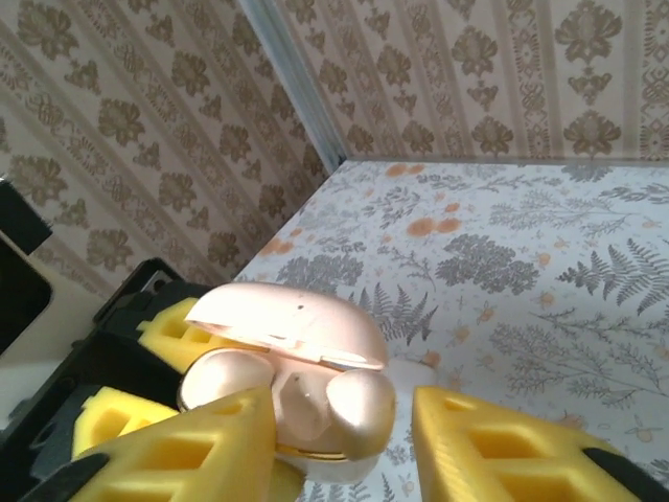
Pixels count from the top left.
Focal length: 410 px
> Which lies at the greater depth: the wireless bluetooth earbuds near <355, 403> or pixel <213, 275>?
Pixel <213, 275>, I'd say.
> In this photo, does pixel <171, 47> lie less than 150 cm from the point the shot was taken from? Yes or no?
yes
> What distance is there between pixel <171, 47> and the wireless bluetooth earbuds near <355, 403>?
0.715 m or so.
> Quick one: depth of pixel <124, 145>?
0.622 m from the camera.
